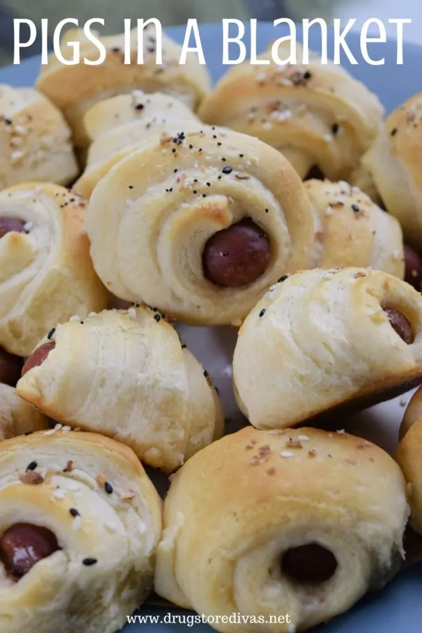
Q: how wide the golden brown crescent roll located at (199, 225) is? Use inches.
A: 2.2
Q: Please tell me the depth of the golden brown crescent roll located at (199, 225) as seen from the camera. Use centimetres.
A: 24.0
